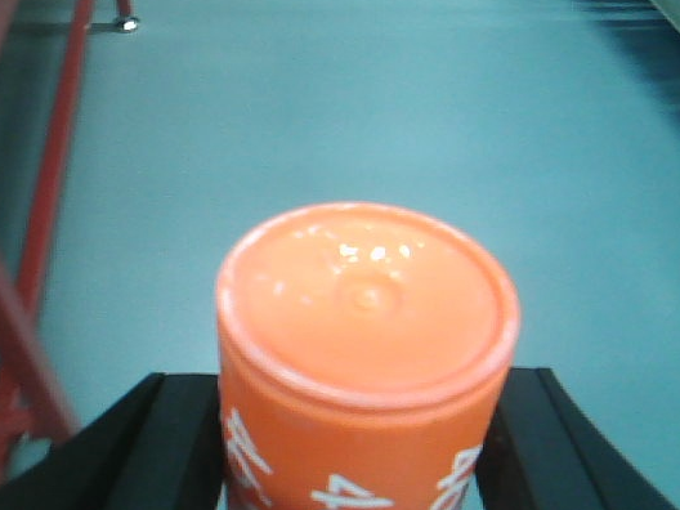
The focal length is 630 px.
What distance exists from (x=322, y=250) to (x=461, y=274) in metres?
0.025

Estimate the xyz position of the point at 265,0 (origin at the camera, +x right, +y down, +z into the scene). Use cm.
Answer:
(-24.4, -83.8, 207.1)

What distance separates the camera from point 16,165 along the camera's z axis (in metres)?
1.487

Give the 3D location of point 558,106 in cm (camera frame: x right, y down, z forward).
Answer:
(66.8, -45.6, 194.3)

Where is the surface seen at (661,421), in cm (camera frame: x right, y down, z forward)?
(66.2, 34.3, 133.8)

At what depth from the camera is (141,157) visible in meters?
1.564

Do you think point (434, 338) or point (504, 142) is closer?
point (434, 338)

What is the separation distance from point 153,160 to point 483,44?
1171 millimetres

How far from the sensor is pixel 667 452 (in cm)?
129.6

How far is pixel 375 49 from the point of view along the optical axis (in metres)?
1.993

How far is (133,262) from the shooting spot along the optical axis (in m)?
1.378

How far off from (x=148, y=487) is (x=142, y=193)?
1.472 m

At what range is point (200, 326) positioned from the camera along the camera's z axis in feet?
4.294

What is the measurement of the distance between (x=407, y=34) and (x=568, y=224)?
85.9cm

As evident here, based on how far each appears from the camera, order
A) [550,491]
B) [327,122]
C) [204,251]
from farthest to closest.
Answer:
[327,122], [204,251], [550,491]

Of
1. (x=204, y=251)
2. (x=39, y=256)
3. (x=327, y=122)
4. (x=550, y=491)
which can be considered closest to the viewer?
(x=550, y=491)

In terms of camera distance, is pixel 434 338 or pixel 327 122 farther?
pixel 327 122

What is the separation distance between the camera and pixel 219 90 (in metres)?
1.758

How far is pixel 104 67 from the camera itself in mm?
1748

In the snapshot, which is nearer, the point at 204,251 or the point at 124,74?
the point at 204,251

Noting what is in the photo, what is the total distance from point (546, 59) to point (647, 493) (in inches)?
86.71

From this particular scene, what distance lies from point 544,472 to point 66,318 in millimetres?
1313

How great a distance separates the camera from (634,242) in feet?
5.366
